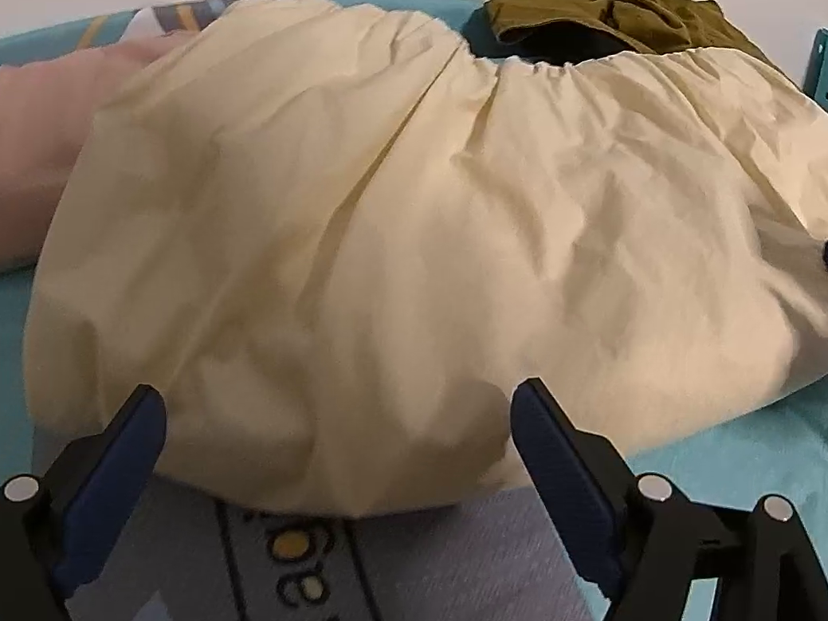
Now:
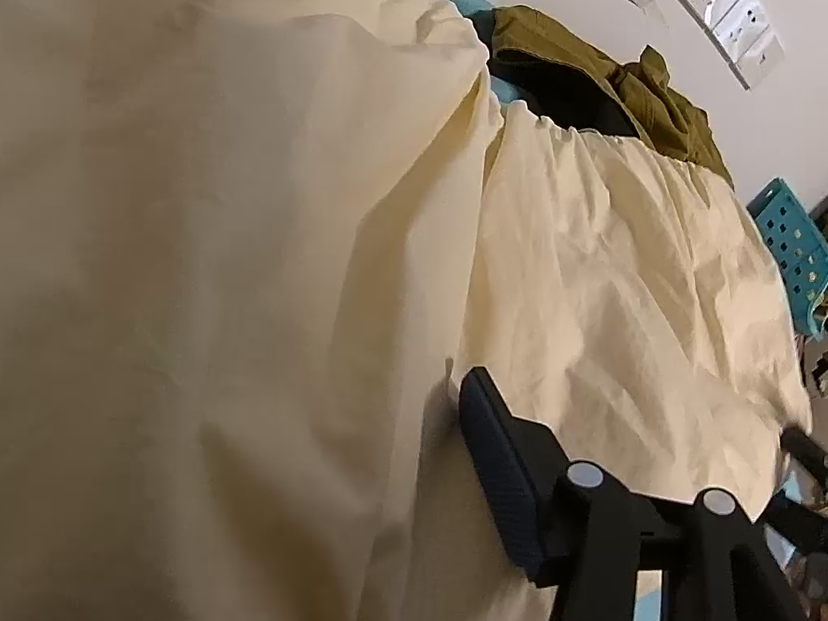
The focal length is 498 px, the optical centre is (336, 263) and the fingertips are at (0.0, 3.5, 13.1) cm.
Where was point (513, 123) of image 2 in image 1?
[505, 78]
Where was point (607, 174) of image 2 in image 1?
[609, 87]
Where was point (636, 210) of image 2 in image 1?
[643, 105]
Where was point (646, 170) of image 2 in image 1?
[641, 71]
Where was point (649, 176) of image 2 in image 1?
[645, 75]
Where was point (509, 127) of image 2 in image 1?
[502, 82]
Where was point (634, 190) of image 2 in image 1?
[635, 90]
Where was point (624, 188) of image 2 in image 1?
[626, 92]
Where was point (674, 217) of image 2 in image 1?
[680, 98]
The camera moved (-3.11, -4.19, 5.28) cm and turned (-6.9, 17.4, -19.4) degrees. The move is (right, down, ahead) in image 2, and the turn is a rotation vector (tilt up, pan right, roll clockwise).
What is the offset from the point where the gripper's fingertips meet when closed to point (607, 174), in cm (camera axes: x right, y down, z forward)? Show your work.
Match in image 1: (609, 87)
Lens distortion: too large to triangulate
Depth: about 21.5 cm
Right of the camera: about 13.3 cm
Down from the camera: about -4.3 cm
From the fingertips = (right, down, depth) - fingertips = (13.3, -4.3, 21.5) - (0.0, 3.5, 13.1) = (13.3, -7.8, 8.4) cm
Between the fingers? no
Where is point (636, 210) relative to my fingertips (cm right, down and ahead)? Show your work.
Match in image 1: (643, 105)
Lens distortion: too large to triangulate
Depth: about 20.7 cm
Right of the camera: about 14.4 cm
Down from the camera: about -2.5 cm
From the fingertips = (right, down, depth) - fingertips = (14.4, -2.5, 20.7) - (0.0, 3.5, 13.1) = (14.4, -6.0, 7.6) cm
Between the fingers? no
